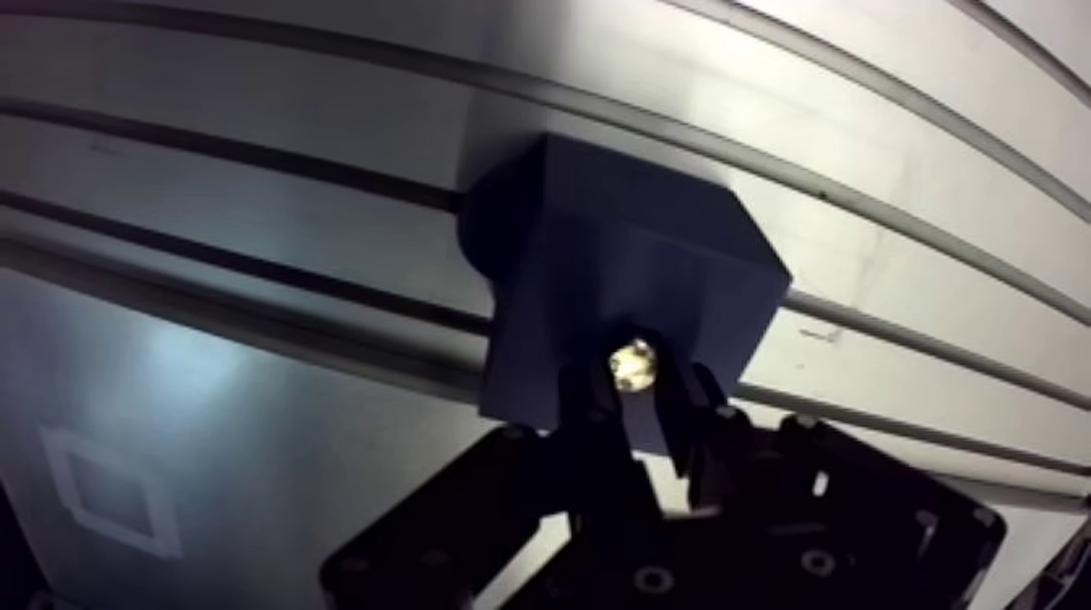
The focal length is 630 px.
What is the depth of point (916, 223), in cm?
23.3
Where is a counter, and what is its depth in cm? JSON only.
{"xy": [909, 211], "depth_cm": 22.4}
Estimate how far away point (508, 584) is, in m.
0.328
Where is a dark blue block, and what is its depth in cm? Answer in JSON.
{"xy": [601, 260], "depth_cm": 16.5}
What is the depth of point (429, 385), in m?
0.264
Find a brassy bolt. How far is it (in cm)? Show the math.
Pixel: (633, 364)
Edge pixels: (609, 365), (656, 365)
Apparent size = 656 - 609 = 47 px
True size ≈ 1.4 cm
Depth = focal length * true size / apparent size = 630 * 1.4 / 47 = 18.8 cm
